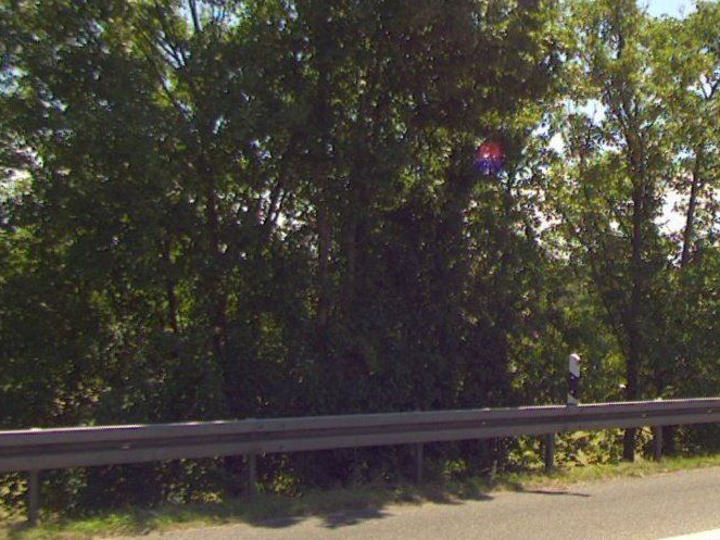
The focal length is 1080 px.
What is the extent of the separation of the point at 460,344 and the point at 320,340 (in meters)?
2.33

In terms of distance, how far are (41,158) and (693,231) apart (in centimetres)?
1210

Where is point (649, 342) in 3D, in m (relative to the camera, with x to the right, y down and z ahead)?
(4.77, 1.15, 17.32)

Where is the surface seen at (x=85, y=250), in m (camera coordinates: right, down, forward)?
(-3.06, -0.19, 12.55)

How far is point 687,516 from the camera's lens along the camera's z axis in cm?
883

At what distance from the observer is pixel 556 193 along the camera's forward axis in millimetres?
17924

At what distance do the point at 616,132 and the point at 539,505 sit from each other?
11.0 meters

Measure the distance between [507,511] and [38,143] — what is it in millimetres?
8258

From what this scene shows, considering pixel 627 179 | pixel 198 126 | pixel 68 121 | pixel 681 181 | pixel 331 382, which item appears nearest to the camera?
pixel 68 121

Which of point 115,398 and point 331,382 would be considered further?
point 331,382

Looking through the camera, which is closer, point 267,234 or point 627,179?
point 267,234

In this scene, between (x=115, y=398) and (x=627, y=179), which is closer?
(x=115, y=398)

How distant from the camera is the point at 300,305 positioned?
15486 millimetres

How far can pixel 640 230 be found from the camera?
1890 cm

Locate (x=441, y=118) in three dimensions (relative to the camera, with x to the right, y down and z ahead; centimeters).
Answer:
(117, -203, 1522)

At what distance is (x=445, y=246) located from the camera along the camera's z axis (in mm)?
15314

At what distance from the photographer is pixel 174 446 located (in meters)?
9.30

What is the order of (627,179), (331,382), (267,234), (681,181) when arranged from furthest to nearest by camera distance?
(627,179)
(681,181)
(267,234)
(331,382)

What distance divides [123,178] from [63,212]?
1.30 m

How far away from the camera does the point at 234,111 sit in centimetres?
1233

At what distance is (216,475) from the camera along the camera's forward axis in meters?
12.7

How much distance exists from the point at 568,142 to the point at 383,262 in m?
7.35

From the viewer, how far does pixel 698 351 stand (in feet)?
58.5
